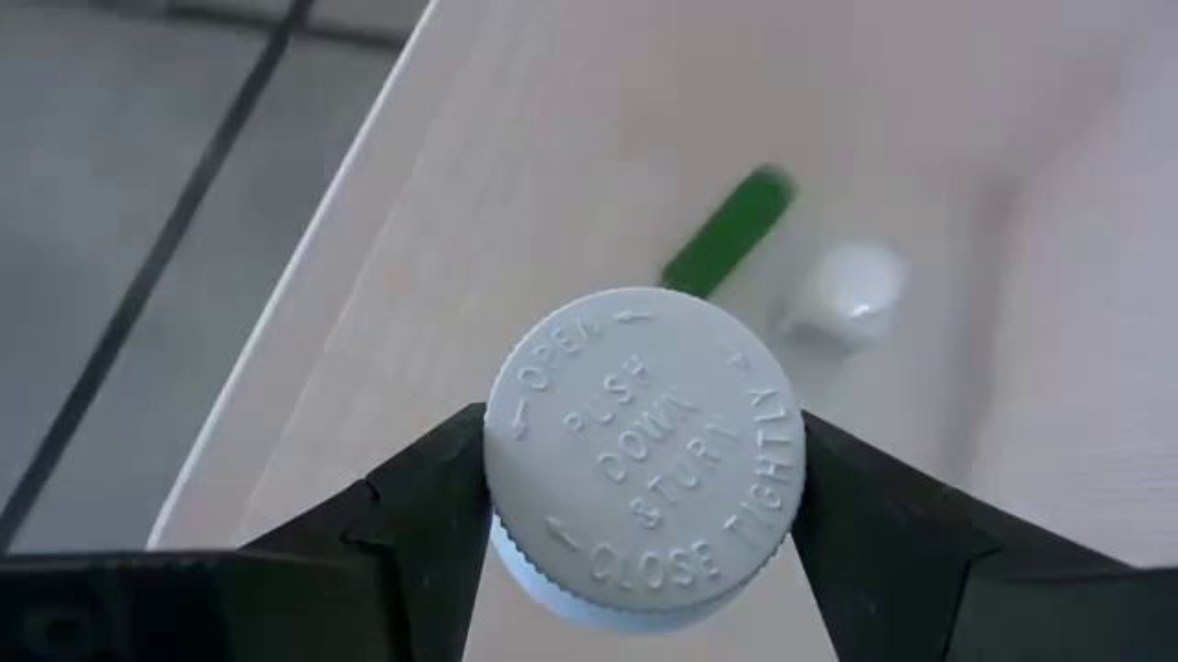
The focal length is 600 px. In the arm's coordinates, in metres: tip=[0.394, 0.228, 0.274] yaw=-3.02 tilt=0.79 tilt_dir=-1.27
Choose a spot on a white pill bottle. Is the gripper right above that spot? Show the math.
White pill bottle: at (643, 451)
Going straight down, the gripper lands at: (647, 440)
Gap right in the picture ≈ 0.000 m
Gap up in the picture ≈ -0.006 m
Picture right, in the arm's axes = (cos(yaw), sin(yaw)) = (cos(-3.02), sin(-3.02)) = (-0.993, -0.121)
Picture up, in the arm's axes = (-sin(yaw), cos(yaw)) = (0.121, -0.993)
Move = gap right × picture right + gap up × picture up = 0.000 × (-0.993, -0.121) + (-0.006) × (0.121, -0.993) = (-0.001, 0.006) m
Goal = tip + move = (0.394, 0.228) + (-0.001, 0.006) = (0.393, 0.234) m
Length of the move = √((-0.001)² + 0.006²) = 0.006 m
Lined up (within 0.02 m)? 0.006 < 0.02, so yes
